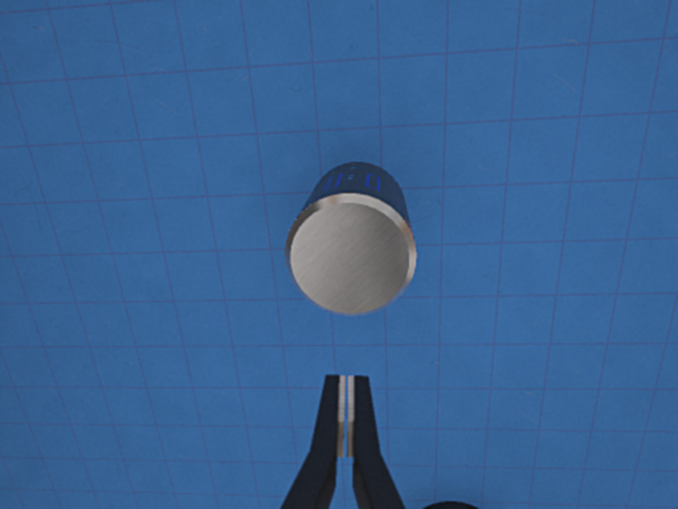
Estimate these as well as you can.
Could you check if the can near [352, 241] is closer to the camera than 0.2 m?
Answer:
no
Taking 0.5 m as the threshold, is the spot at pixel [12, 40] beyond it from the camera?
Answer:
no
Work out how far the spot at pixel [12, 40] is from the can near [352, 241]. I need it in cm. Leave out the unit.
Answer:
29.9
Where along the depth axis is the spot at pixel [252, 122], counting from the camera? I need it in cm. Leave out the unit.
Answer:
32.9
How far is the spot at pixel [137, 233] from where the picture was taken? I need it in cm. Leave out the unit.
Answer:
37.0
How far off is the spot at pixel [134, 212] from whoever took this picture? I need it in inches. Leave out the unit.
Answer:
14.3
